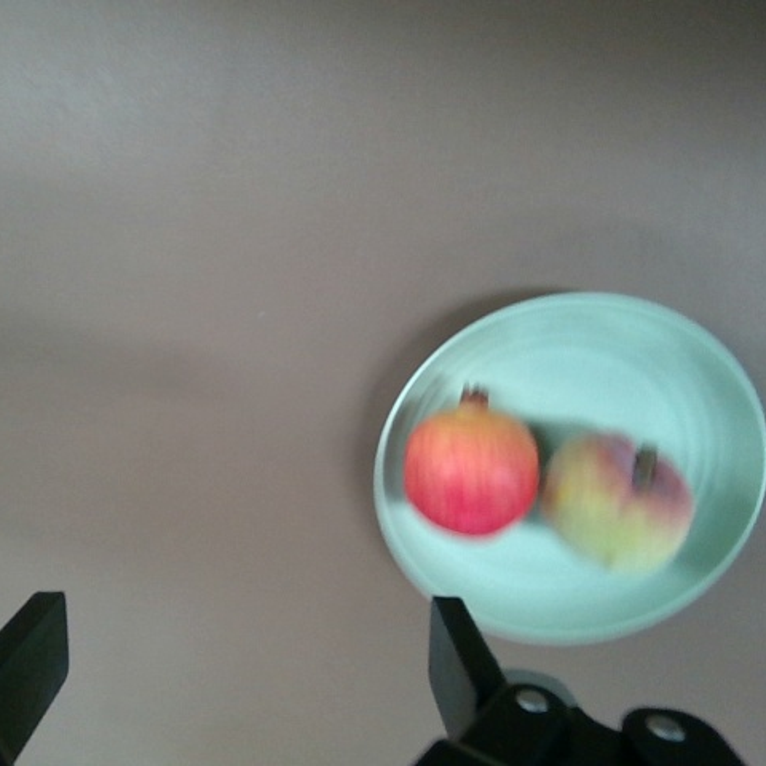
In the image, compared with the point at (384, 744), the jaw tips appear higher.
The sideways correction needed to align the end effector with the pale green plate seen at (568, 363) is 17.8cm to the right.
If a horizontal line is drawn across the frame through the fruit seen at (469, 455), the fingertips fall below it.
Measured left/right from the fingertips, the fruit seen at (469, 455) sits 10.5cm to the right.
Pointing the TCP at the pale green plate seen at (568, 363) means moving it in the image up.
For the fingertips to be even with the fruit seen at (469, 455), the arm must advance 16.4cm.
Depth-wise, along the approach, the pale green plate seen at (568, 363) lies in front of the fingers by 21.2cm.
